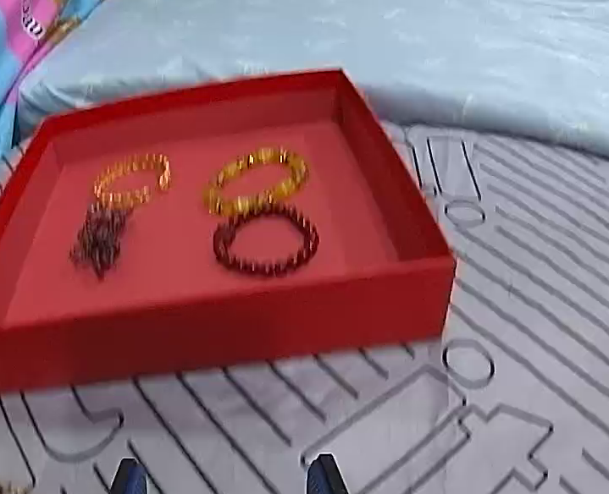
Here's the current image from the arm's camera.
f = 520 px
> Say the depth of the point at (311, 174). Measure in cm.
~36.3 centimetres
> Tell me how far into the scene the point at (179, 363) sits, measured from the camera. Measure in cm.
~23.0 centimetres
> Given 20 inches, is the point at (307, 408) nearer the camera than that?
yep
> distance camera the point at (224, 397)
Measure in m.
~0.225 metres
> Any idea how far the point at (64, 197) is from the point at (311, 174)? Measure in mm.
~183 millimetres
